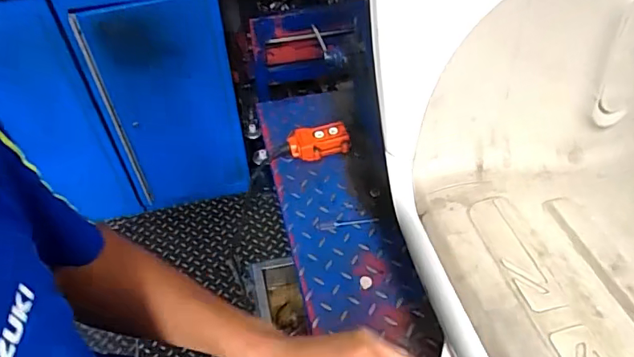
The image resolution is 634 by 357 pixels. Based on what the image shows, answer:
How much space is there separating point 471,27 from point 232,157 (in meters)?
1.53

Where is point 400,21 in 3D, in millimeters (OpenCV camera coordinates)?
(81, -151, 473)

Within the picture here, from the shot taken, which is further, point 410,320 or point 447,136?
point 410,320

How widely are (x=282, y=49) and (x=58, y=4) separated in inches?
25.99

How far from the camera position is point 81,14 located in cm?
127.6

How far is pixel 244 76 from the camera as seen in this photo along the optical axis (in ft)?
5.68

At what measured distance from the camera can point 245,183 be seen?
6.582 ft

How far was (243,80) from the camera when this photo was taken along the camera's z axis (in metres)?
1.74

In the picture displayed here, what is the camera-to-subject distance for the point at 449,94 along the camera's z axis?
0.50 meters

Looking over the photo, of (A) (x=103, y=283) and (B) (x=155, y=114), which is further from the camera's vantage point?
(B) (x=155, y=114)

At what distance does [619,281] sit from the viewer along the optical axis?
16.52 inches

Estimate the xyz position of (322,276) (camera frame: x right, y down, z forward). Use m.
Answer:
(0.009, 0.164, 0.828)

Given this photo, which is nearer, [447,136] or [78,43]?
[447,136]

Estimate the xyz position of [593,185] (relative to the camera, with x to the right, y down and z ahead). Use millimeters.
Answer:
(282, 7, 500)

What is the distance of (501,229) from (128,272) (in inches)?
14.09

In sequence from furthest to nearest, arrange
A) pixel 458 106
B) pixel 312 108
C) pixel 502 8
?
pixel 312 108
pixel 458 106
pixel 502 8

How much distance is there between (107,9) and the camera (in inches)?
51.49

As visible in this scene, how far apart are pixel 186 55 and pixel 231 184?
0.61 m

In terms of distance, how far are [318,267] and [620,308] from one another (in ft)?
1.70

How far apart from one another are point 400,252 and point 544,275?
423 mm

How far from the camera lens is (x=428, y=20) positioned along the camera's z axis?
18.29 inches

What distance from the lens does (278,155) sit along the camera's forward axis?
990 millimetres

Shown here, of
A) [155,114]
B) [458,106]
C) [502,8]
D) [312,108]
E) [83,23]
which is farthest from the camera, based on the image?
[155,114]
